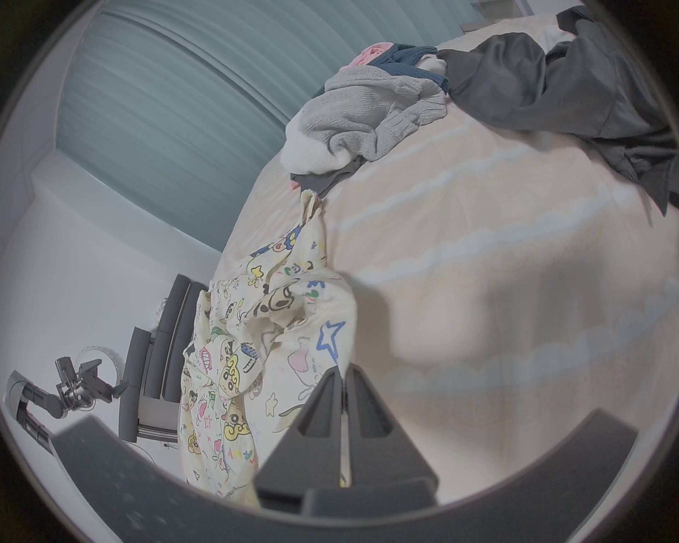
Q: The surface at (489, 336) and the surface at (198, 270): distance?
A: approximately 232.1 centimeters
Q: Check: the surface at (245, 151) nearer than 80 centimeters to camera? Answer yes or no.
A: no
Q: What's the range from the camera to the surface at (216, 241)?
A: approximately 188.2 centimeters
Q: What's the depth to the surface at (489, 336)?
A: approximately 7.5 centimeters
